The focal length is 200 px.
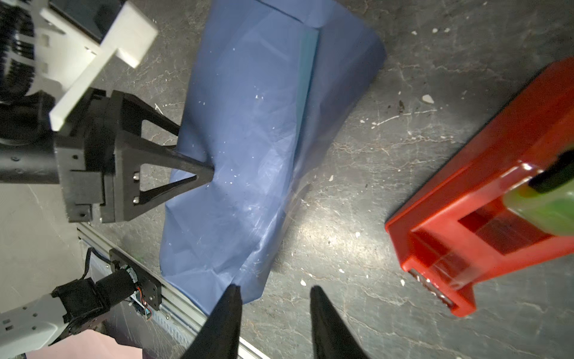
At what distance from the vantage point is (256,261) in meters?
0.187

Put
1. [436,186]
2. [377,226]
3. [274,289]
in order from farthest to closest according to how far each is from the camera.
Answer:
[274,289] > [377,226] > [436,186]

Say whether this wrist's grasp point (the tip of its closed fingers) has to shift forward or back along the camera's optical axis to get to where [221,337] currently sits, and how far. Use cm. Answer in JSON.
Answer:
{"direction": "back", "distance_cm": 2.9}

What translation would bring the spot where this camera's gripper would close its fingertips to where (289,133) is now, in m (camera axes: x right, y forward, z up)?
(0.009, 0.048, 0.081)

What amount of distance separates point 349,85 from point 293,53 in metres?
0.044

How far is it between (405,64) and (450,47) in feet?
0.097

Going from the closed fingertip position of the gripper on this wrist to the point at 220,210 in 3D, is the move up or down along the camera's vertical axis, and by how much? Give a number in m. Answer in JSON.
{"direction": "up", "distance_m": 0.023}

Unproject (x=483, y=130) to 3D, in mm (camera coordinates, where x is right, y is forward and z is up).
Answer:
(152, 147, 34)

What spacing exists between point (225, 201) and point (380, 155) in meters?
0.151

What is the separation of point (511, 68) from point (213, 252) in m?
0.272

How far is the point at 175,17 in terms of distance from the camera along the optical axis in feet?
0.899

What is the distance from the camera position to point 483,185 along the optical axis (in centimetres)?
11.1

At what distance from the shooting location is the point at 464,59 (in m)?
0.152

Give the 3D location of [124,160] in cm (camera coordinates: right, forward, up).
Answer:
(-10.2, 13.5, 1.2)

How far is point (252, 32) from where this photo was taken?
0.142 meters

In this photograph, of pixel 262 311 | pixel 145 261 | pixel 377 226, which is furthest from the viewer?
pixel 145 261

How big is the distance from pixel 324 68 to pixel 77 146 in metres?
0.157

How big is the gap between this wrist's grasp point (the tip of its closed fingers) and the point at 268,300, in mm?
229

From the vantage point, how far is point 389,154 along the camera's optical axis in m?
0.187

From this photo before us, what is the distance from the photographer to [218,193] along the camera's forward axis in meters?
0.191

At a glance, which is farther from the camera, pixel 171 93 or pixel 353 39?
pixel 171 93

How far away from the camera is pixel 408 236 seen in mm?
149

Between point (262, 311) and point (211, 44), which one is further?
point (262, 311)

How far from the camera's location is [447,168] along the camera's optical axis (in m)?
0.156

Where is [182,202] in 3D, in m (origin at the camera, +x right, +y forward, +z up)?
(-0.100, 0.215, -0.023)

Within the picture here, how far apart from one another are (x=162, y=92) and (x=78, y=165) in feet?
0.757

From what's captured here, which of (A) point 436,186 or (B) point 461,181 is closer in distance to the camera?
(B) point 461,181
